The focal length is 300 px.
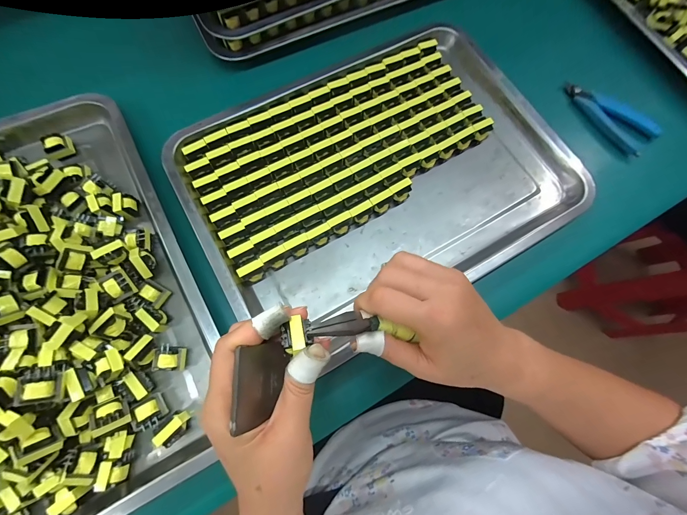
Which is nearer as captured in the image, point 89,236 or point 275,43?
point 89,236

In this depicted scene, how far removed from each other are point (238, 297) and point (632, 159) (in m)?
0.47

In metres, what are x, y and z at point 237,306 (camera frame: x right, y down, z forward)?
(-0.097, 0.045, 0.274)

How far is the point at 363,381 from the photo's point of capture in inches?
11.15

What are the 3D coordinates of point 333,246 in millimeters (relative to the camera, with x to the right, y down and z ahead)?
(-11, -11, 312)

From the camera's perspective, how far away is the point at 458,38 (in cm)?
37.4

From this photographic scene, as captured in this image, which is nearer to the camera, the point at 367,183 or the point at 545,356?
the point at 545,356

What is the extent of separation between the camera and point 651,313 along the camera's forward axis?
992 mm

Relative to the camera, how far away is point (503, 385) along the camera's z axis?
0.721 ft

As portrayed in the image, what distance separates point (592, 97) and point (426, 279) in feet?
1.20

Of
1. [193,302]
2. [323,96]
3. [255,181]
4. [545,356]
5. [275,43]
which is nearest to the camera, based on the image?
[545,356]

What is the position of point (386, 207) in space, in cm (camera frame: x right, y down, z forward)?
(4.5, -5.3, 31.7)

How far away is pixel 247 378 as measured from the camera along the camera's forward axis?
0.18 meters

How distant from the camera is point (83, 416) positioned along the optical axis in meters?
0.23

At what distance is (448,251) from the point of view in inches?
12.37

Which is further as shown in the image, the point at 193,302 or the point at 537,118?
the point at 537,118

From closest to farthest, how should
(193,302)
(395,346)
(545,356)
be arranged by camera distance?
1. (395,346)
2. (545,356)
3. (193,302)

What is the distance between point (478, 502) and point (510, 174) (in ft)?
1.03

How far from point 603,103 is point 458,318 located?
1.247ft

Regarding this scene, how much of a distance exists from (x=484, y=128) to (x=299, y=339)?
307mm

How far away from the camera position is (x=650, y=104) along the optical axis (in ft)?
1.28

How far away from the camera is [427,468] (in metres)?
0.27

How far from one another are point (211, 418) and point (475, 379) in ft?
0.57
